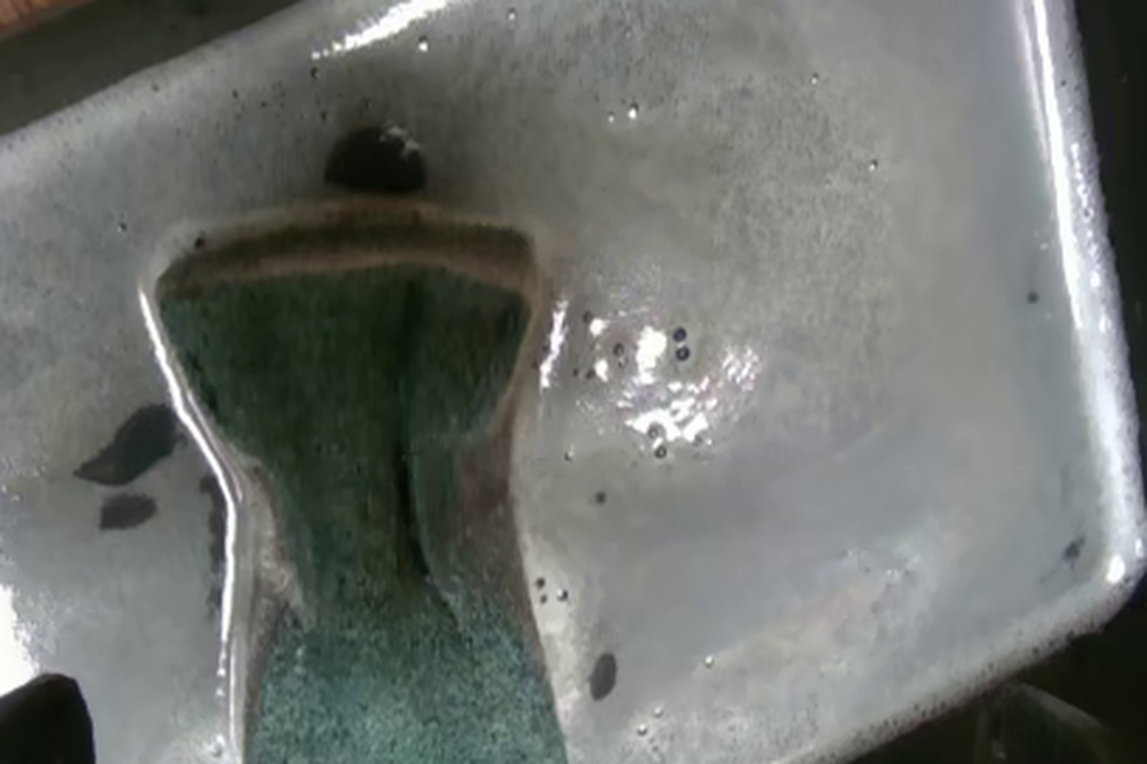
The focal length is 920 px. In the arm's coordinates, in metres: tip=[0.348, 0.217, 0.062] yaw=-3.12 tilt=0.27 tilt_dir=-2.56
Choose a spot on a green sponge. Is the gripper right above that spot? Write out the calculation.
Green sponge: at (378, 540)
Going straight down, the gripper lands at: (443, 494)
Gap right in the picture ≈ -0.012 m
Gap up in the picture ≈ 0.000 m
Picture right, in the arm's axes = (cos(yaw), sin(yaw)) = (cos(-3.12), sin(-3.12)) = (-1.000, -0.022)
Picture up, in the arm's axes = (-sin(yaw), cos(yaw)) = (0.022, -1.000)
Move = gap right × picture right + gap up × picture up = -0.012 × (-1.000, -0.022) + 0.000 × (0.022, -1.000) = (0.012, 0.000) m
New position = tip + move = (0.348, 0.217) + (0.012, 0.000) = (0.360, 0.217) m
Length of the move = √(0.012² + 0.000²) = 0.012 m
Lined up (within 0.02 m)? 0.012 < 0.02, so yes
